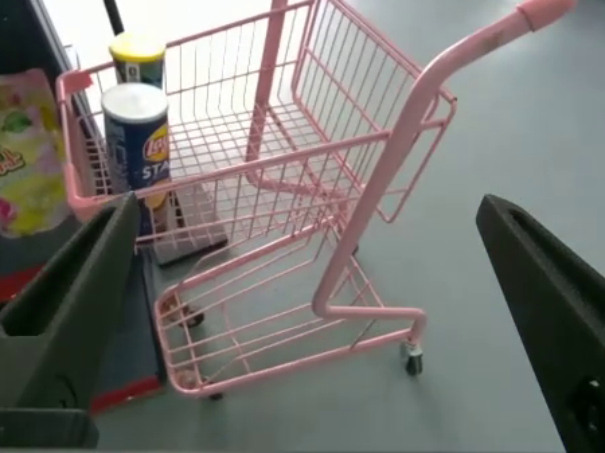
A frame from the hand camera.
Q1. Say the depth of the white lid at 135,102. Use centimeters.
A1. 45.2 cm

Q2. Say the depth of the yellow lid at 137,49. Use centimeters.
A2. 52.5 cm

Q3. I'd like to know the width of the white lid at 135,102. Use centimeters.
A3. 6.5 cm

